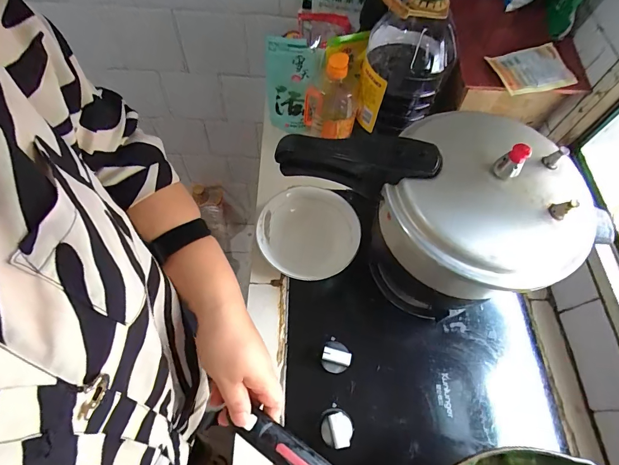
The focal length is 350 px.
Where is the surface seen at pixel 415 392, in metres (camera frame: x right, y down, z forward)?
(0.157, 0.237, 0.514)

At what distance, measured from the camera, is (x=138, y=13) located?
735 millimetres

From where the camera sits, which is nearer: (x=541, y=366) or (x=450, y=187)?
(x=450, y=187)

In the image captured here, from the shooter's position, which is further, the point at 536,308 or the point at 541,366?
the point at 536,308

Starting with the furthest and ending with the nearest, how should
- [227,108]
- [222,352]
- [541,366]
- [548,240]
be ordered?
1. [227,108]
2. [541,366]
3. [548,240]
4. [222,352]

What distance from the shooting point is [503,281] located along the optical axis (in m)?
0.362

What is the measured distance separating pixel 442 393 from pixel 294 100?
1.844 ft

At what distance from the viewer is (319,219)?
1.966 feet

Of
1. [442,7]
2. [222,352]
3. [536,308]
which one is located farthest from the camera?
[536,308]

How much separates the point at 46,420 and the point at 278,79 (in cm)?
60.2

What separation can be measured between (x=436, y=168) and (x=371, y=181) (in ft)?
0.243

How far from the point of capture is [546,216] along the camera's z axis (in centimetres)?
37.7

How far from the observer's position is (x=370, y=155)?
15.73 inches

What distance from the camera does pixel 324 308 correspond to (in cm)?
58.1

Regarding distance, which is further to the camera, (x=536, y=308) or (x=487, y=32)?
(x=536, y=308)

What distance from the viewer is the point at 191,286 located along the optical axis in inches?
13.05

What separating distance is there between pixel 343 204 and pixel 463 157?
0.227 metres

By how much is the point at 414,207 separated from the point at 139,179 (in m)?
0.285

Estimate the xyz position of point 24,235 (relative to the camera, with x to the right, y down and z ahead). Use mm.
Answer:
(-141, 1, 172)

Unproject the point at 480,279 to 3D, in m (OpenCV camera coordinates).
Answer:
(0.179, 0.049, 0.364)

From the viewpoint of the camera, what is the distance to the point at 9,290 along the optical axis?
167mm

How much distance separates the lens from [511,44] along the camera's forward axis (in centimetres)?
55.3

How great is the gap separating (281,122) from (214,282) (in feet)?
1.558
